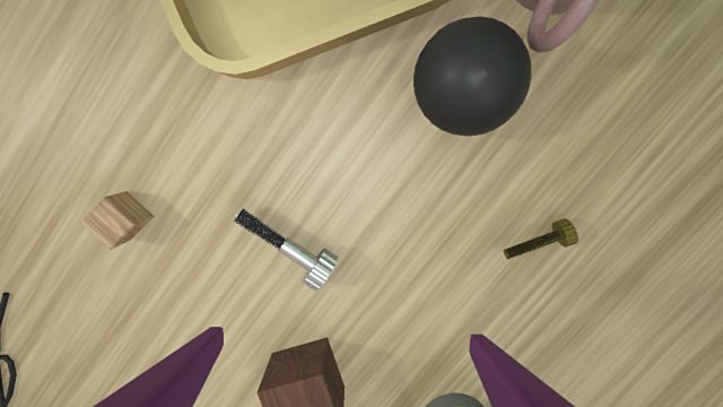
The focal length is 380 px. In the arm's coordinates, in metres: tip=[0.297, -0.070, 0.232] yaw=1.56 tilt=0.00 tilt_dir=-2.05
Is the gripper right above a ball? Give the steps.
Ball: at (472, 76)
Going straight down, the gripper lands at: (352, 234)
Error right in the picture: about 0.059 m
Error up in the picture: about 0.105 m
Picture right, in the arm's axes = (cos(yaw), sin(yaw)) = (cos(1.56), sin(1.56)) = (0.011, 1.000)
Picture up, in the arm's axes = (-sin(yaw), cos(yaw)) = (-1.000, 0.011)
Move = error right * picture right + error up * picture up = 0.059 * (0.011, 1.000) + 0.105 * (-1.000, 0.011) = (-0.104, 0.060) m
New position = tip + move = (0.297, -0.070) + (-0.104, 0.060) = (0.193, -0.010) m
Distance to move = sqrt((-0.104)^2 + 0.060^2) = 0.120 m
Lined up (within 0.02 m)? 0.120 >= 0.02, so no
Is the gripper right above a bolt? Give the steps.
Bolt: at (292, 250)
Going straight down, the gripper lands at: (352, 234)
Error right in the picture: about -0.040 m
Error up in the picture: about -0.007 m
Picture right, in the arm's axes = (cos(yaw), sin(yaw)) = (cos(1.56), sin(1.56)) = (0.011, 1.000)
Picture up, in the arm's axes = (-sin(yaw), cos(yaw)) = (-1.000, 0.011)
Move = error right * picture right + error up * picture up = -0.040 * (0.011, 1.000) + (-0.007) * (-1.000, 0.011) = (0.007, -0.040) m
New position = tip + move = (0.297, -0.070) + (0.007, -0.040) = (0.304, -0.110) m
Distance to move = sqrt(0.007^2 + (-0.040)^2) = 0.041 m
Lined up (within 0.02 m)? 0.041 >= 0.02, so no
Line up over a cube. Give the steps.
Cube: at (303, 378)
Going straight down, the gripper lands at: (352, 234)
Error right in the picture: about -0.028 m
Error up in the picture: about -0.087 m
Picture right, in the arm's axes = (cos(yaw), sin(yaw)) = (cos(1.56), sin(1.56)) = (0.011, 1.000)
Picture up, in the arm's axes = (-sin(yaw), cos(yaw)) = (-1.000, 0.011)
Move = error right * picture right + error up * picture up = -0.028 * (0.011, 1.000) + (-0.087) * (-1.000, 0.011) = (0.087, -0.029) m
New position = tip + move = (0.297, -0.070) + (0.087, -0.029) = (0.384, -0.099) m
Distance to move = sqrt(0.087^2 + (-0.029)^2) = 0.092 m
Already lined up (within 0.02 m)? 0.092 >= 0.02, so no
